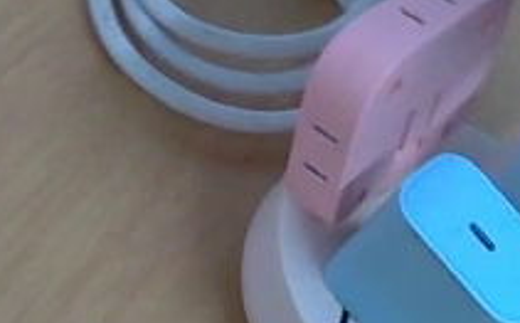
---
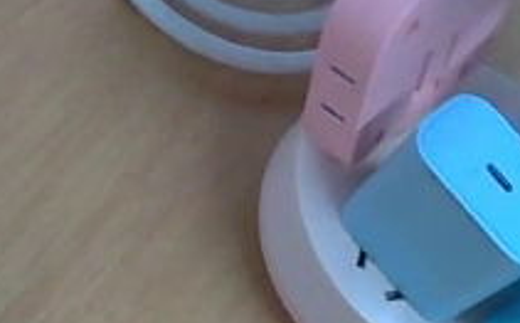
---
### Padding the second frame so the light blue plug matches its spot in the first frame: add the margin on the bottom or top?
Top.

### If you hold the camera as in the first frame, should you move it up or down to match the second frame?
Down.

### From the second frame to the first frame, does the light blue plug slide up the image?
No.

